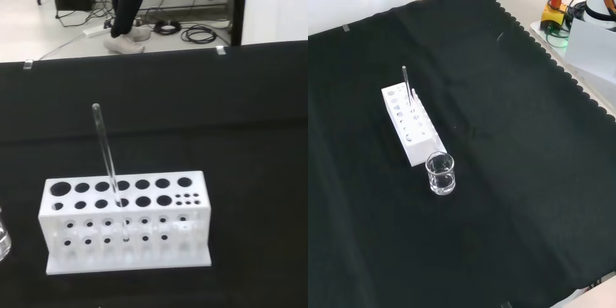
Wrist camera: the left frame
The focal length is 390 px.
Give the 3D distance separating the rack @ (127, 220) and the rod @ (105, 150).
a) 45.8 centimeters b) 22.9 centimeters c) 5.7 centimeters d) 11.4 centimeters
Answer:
d)
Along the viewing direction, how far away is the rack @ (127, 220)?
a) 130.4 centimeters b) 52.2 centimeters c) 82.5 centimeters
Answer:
b)
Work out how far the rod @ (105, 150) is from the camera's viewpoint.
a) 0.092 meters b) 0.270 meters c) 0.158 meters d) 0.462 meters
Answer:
d)
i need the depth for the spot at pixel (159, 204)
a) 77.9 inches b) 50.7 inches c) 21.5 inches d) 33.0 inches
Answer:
c)
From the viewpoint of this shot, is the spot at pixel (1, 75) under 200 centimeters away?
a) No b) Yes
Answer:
b)
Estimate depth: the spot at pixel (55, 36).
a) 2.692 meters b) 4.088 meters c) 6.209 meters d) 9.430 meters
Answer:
a)
